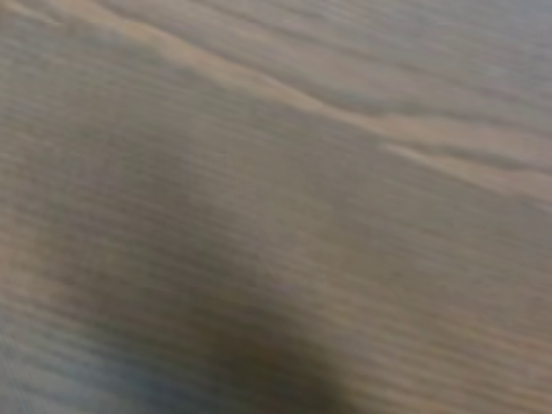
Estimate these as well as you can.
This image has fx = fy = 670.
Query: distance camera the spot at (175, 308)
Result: roughly 21.0cm
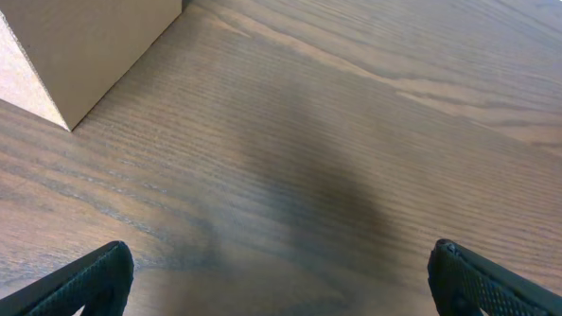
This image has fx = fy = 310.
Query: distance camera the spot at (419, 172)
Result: roughly 23.8cm
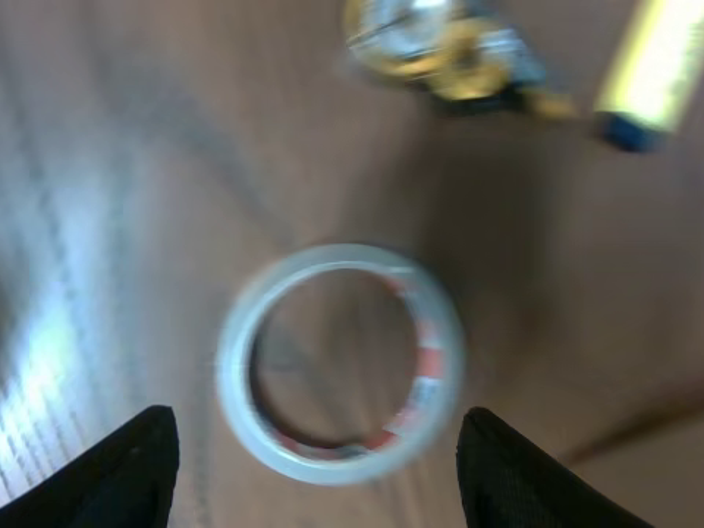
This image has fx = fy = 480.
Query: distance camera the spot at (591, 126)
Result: roughly 21.1cm
